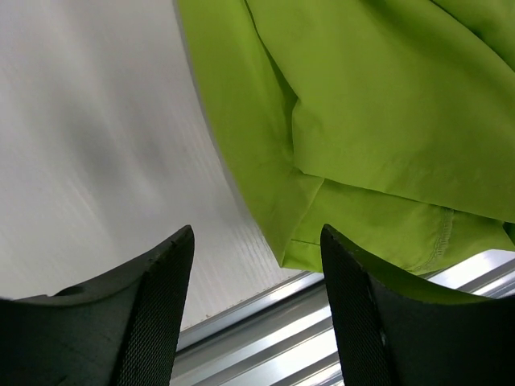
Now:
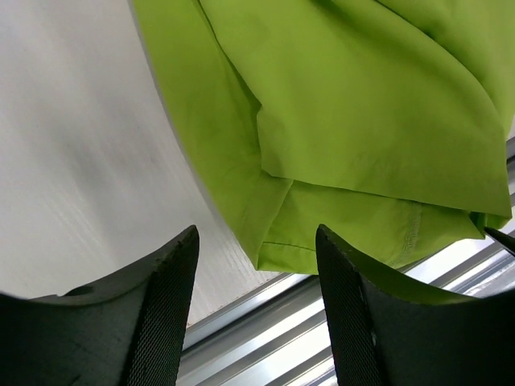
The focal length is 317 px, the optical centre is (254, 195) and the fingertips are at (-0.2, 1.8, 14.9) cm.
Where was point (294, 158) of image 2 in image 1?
[328, 156]
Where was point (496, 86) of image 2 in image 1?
out of view
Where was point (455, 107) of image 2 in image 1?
[500, 112]
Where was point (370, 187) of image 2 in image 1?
[401, 191]
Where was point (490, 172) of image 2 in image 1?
out of view
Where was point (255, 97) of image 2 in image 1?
[292, 91]
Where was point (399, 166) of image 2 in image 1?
[433, 170]
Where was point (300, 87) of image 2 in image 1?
[339, 84]
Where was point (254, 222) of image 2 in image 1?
[282, 219]
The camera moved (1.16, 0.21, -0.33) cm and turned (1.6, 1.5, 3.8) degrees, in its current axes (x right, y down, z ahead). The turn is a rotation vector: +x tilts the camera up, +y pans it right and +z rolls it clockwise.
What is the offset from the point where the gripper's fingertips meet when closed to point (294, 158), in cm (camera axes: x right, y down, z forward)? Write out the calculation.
Same point in image 1: (328, 156)
Lens distortion: small
With the camera's turn undone = (328, 156) rotated by (-1.6, -1.5, -3.8) degrees = (317, 161)
Disparity in x = 317 - 294 = 23 px
Pixels from centre = 317 - 254 = 63 px
Depth = (focal length × move right - pixels from centre × move ahead) / disparity = (317 × 1.16 - 63 × (-0.33)) / 23 = (367.72 - (-20.79)) / 23 = 388.51 / 23 = 16.9 cm
Right of the camera = (x - centre x) × depth / focal length = (294 - 254) × 16.9 / 317 = 2.1 cm
Down from the camera = (y - centre y) × depth / focal length = (158 - 195) × 16.9 / 317 = -2.0 cm
Offset = (right, down, depth) - fingertips = (2.1, -2.0, 16.9) - (-0.2, 1.8, 14.9) = (2.3, -3.8, 2.0) cm
Is that point where the fingertips would close? no
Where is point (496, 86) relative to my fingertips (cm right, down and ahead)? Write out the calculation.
Same point in image 1: out of view, so can't triangulate
Estimated depth ≈ 18.1 cm
Right of the camera ≈ 14.1 cm
Down from the camera ≈ -6.3 cm
Offset = (right, down, depth) - fingertips = (14.1, -6.3, 18.1) - (-0.2, 1.8, 14.9) = (14.3, -8.1, 3.2) cm
Is that point where the fingertips would close? no
